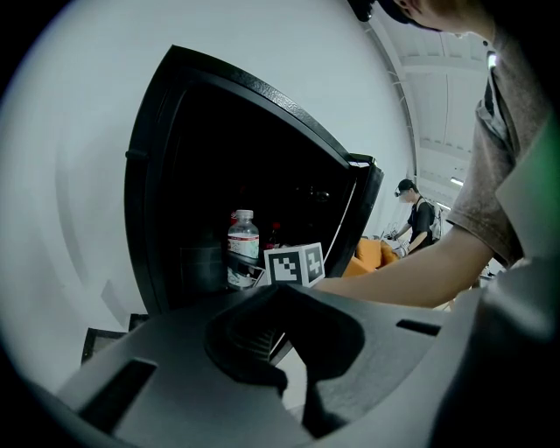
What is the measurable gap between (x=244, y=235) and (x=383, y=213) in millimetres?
2376

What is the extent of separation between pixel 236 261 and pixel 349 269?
1143 mm

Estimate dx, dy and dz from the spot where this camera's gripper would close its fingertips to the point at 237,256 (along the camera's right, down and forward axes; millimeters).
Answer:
(-92, 14, 141)

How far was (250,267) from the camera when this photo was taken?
0.23 m

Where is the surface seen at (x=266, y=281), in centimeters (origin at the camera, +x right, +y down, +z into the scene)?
(-2.3, 9.7, 20.7)

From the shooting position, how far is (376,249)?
1.41 m

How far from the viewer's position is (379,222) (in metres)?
1.86

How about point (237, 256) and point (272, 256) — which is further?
point (237, 256)

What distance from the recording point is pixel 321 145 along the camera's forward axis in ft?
0.58

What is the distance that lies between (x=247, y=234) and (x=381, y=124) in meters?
1.60

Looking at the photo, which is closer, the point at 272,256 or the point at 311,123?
the point at 311,123

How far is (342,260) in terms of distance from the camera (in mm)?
293

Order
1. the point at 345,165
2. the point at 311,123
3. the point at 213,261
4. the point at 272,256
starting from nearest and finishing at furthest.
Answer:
the point at 311,123
the point at 272,256
the point at 345,165
the point at 213,261

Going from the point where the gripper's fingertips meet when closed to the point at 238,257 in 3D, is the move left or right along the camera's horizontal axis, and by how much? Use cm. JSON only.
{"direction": "left", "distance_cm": 8.9}

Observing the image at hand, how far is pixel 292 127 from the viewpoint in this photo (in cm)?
14.1

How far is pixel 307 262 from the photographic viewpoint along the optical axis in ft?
0.61

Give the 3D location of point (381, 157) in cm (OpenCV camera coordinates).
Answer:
(108.1, -70.8, 112.7)

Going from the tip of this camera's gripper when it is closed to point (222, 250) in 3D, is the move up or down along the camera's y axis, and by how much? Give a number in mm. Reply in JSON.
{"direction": "down", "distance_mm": 48}

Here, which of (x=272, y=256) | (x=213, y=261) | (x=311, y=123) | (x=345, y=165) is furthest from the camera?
(x=213, y=261)

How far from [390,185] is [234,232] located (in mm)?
2286

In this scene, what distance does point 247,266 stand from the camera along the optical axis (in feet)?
0.77

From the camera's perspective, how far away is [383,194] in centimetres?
153.4

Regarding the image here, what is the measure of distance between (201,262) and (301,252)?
41.0cm

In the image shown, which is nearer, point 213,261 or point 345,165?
point 345,165

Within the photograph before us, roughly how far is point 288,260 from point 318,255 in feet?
0.19

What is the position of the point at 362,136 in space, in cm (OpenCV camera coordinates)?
(65.0, -67.9, 83.2)

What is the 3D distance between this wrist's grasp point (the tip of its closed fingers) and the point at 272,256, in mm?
93
